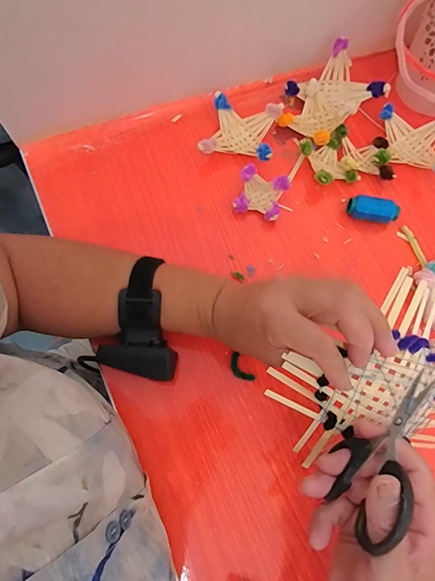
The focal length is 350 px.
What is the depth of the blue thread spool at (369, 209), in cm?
40.5
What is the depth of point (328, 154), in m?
0.408
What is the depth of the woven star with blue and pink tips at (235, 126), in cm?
42.7
